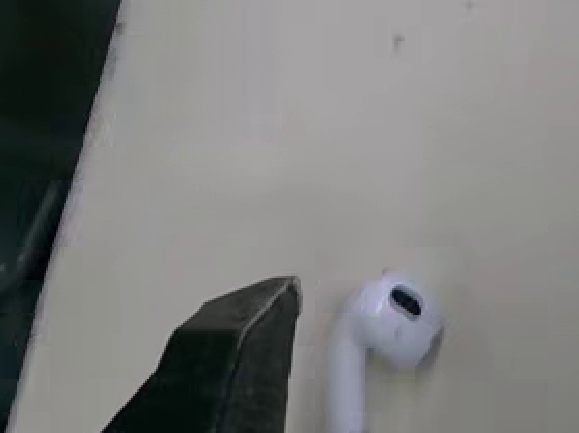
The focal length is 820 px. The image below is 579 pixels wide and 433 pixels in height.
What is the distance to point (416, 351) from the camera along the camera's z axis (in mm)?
145

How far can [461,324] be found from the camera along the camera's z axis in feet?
0.502

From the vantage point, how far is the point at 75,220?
16.8cm

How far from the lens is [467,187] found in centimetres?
15.7

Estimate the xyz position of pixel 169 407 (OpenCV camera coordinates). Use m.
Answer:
(-0.010, 0.016, 0.072)

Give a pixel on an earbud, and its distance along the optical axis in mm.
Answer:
(384, 330), 146 mm

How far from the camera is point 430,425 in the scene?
15.2 centimetres

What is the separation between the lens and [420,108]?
0.527 ft

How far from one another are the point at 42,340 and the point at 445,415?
0.080 meters

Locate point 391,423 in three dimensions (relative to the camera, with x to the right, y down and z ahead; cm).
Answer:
(1.9, 4.0, 15.3)

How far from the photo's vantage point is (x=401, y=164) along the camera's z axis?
0.159 metres

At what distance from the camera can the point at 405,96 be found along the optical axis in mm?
162
